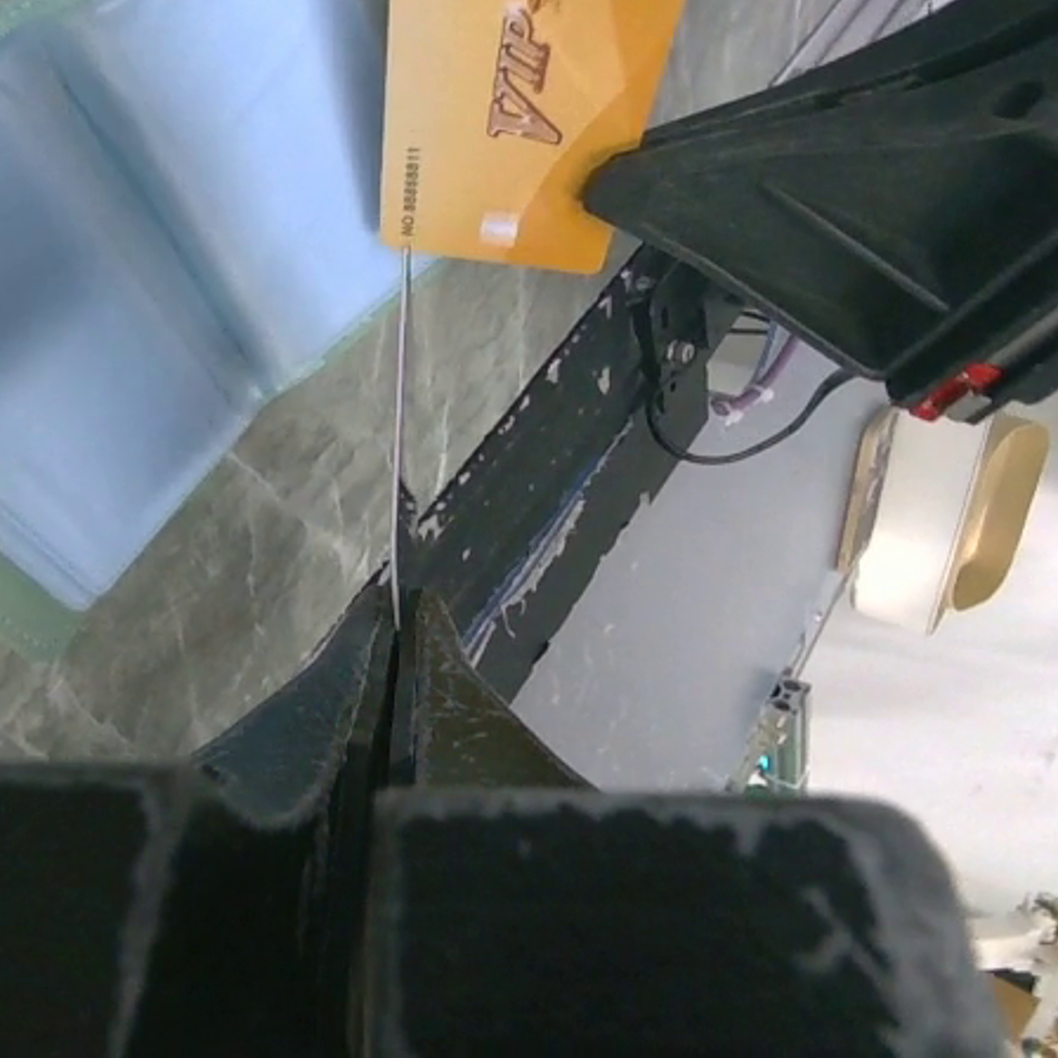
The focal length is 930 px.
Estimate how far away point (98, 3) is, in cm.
17.3
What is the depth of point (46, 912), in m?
0.031
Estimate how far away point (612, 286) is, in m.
0.367
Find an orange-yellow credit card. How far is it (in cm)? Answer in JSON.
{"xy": [527, 29], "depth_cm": 17.7}
